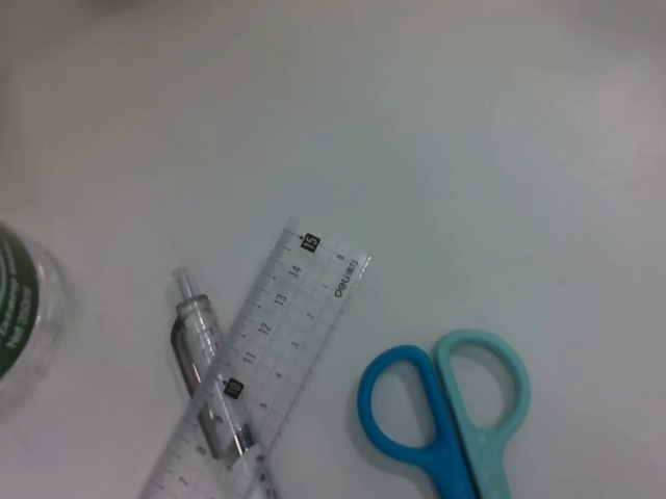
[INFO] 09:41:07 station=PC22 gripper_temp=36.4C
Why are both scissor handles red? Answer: They aren't red; one is blue and the other is teal.
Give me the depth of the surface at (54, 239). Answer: ~204 mm
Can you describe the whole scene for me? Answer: A pale, mostly empty surface holds a clear ruler lying partly over a transparent pen, with a pair of scissors next to them. The scissors have one blue handle and one teal handle, and run out of the bottom of the frame. Part of a clear round container with a green label shows at the left edge.
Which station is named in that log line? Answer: The station is PC22.
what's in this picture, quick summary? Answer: A clear ruler, a transparent pen, two-tone scissors and part of a round container with a green label on a light surface.
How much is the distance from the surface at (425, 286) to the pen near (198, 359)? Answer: ~72 mm
